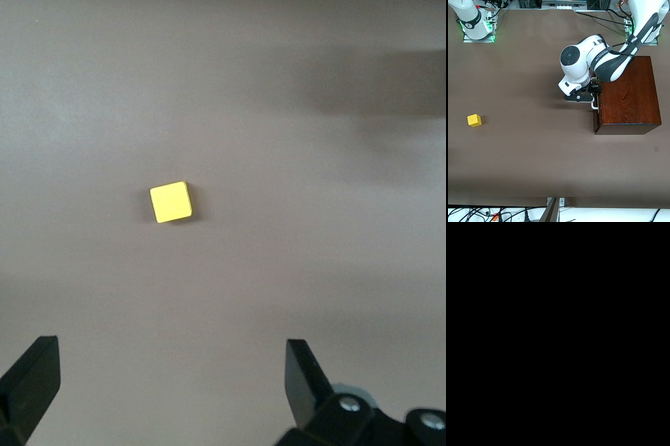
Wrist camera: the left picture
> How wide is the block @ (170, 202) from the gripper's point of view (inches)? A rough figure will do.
~2 inches
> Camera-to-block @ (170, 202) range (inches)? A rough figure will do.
~21 inches
